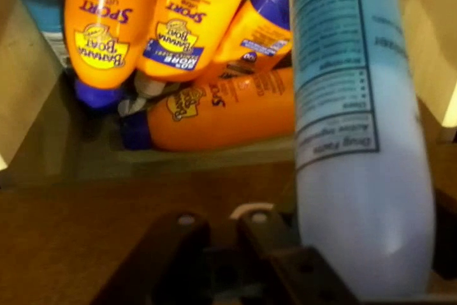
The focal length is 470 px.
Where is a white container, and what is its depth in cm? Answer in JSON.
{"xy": [362, 169], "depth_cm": 12.3}
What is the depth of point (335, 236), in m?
0.117
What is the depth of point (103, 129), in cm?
41.4
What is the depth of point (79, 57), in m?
0.319
